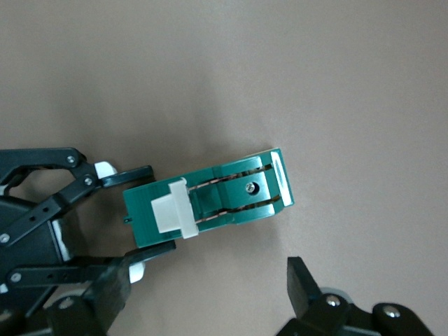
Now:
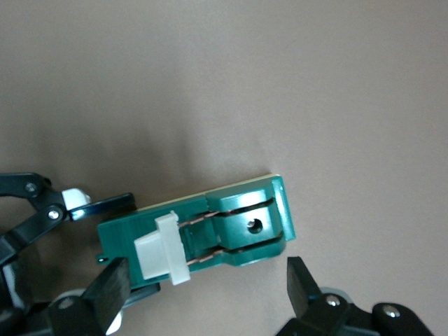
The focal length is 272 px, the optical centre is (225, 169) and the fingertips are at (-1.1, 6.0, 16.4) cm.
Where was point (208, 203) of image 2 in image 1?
[213, 171]
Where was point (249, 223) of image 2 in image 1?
[247, 186]
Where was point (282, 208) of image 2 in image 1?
[280, 177]
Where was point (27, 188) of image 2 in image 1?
[68, 160]
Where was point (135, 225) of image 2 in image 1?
[153, 190]
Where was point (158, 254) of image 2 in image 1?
[171, 212]
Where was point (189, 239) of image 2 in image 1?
[197, 201]
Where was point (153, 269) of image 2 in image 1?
[167, 225]
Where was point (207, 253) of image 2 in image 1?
[213, 214]
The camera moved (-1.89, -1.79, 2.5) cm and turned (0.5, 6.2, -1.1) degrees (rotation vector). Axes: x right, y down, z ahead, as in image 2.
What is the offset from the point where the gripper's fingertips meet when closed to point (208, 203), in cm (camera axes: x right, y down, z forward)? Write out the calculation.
Same point in image 1: (213, 171)
Lens distortion: small
Corrected for the turn = (213, 171) rotated by (-0.5, -6.2, 1.1) degrees = (183, 173)
Parallax in y = 173 - 203 = -30 px
Pixels from centre = 173 - 169 = 4 px
Depth = (focal length × move down - pixels from centre × move ahead) / parallax = (272 × (-1.79) - 4 × 2.5) / (-30) = (-486.88 - 10) / (-30) = -496.88 / (-30) = 16.6 cm
Right of the camera = (x - centre x) × depth / focal length = (208 - 225) × 16.6 / 272 = -1.0 cm
Down from the camera = (y - centre y) × depth / focal length = (203 - 169) × 16.6 / 272 = 2.1 cm
Offset = (right, down, depth) - fingertips = (-1.0, 2.1, 16.6) - (-1.1, 6.0, 16.4) = (0.1, -3.9, 0.2) cm
Is that point where the fingertips would close? no
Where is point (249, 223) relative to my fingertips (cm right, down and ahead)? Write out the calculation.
Same point in image 1: (247, 186)
Lens distortion: small
Corrected for the turn = (247, 186) rotated by (-0.5, -6.2, 1.1) degrees = (217, 188)
Parallax in y = 188 - 223 = -35 px
Pixels from centre = 188 - 169 = 19 px
Depth = (focal length × move down - pixels from centre × move ahead) / parallax = (272 × (-1.79) - 19 × 2.5) / (-35) = (-486.88 - 47.5) / (-35) = -534.38 / (-35) = 15.3 cm
Right of the camera = (x - centre x) × depth / focal length = (249 - 225) × 15.3 / 272 = 1.4 cm
Down from the camera = (y - centre y) × depth / focal length = (223 - 169) × 15.3 / 272 = 3.0 cm
Offset = (right, down, depth) - fingertips = (1.4, 3.0, 15.3) - (-1.1, 6.0, 16.4) = (2.5, -3.0, -1.1) cm
Is that point where the fingertips would close? no
